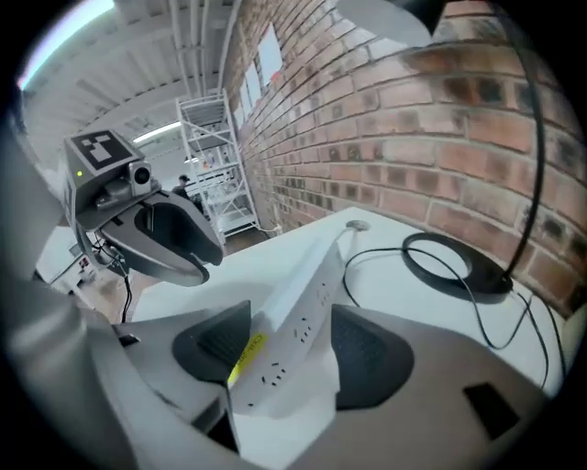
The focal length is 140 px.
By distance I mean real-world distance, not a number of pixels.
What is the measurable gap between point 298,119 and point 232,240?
6.092 ft

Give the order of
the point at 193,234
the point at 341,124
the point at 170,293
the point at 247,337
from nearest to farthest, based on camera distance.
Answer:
the point at 247,337, the point at 193,234, the point at 170,293, the point at 341,124

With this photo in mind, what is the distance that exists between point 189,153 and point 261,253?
1762mm

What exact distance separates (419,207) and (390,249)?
0.451ft

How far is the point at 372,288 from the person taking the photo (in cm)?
16.2

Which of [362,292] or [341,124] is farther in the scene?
[341,124]

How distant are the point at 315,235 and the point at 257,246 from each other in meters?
0.131

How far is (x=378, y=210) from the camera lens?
33.9 centimetres

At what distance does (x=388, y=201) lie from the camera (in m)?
0.303

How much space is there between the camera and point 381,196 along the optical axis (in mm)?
317

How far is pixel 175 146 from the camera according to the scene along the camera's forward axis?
10.558 ft

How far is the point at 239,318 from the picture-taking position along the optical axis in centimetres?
7.9

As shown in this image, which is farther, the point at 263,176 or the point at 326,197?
the point at 263,176

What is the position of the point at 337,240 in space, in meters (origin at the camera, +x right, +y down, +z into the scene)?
(0.091, 0.013, 0.272)

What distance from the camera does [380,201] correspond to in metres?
0.325

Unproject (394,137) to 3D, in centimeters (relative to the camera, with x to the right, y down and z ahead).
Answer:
(22.2, -20.8, 22.2)

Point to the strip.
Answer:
[304,304]

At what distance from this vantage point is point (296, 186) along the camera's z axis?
689 millimetres
